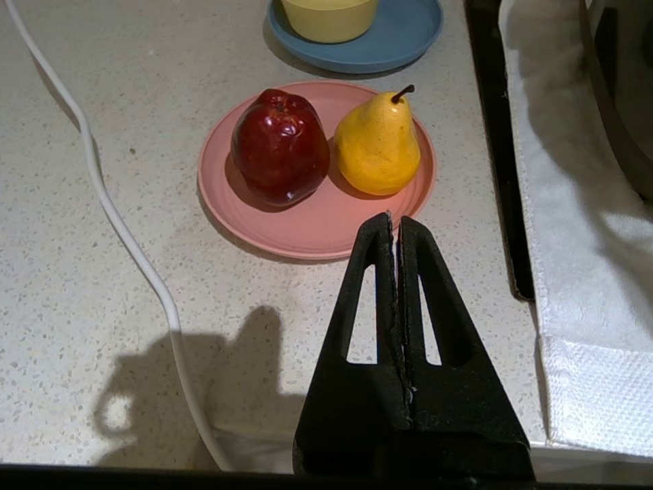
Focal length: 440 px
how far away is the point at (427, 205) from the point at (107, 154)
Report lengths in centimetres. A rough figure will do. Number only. 27
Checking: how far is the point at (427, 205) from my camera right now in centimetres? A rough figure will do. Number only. 35
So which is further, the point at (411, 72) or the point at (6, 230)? point at (411, 72)
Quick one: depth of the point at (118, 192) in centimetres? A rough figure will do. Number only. 36
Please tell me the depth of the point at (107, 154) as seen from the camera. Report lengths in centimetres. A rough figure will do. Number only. 38
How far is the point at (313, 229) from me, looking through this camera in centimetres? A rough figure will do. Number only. 34
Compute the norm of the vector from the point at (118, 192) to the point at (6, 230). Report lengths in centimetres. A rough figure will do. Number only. 8
